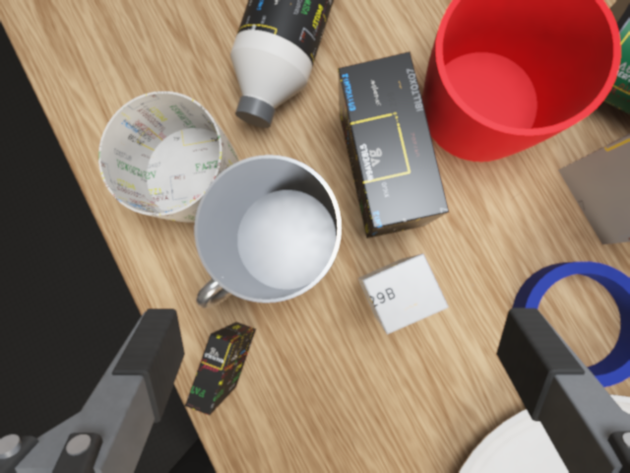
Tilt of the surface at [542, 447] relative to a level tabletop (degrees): 0
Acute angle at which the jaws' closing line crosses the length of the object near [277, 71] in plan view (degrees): 73
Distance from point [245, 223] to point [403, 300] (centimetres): 16.3
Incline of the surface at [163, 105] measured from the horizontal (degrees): 89
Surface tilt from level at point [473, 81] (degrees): 0
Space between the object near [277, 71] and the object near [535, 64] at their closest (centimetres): 8.9
